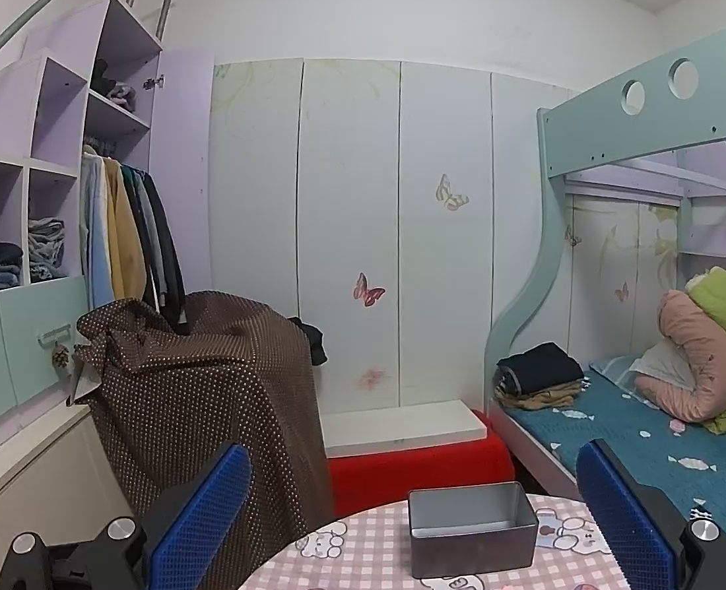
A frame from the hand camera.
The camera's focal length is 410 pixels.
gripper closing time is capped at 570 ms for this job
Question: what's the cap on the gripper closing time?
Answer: the gripper closing time is capped at 570 ms.

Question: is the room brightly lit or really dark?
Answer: fairly brightly lit

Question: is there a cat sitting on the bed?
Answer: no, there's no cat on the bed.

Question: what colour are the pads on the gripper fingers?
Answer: the gripper pads are blue.

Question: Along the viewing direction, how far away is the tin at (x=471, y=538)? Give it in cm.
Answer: 36

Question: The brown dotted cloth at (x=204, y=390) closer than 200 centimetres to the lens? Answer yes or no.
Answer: yes

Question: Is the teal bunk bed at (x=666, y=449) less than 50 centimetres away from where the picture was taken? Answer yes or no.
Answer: no

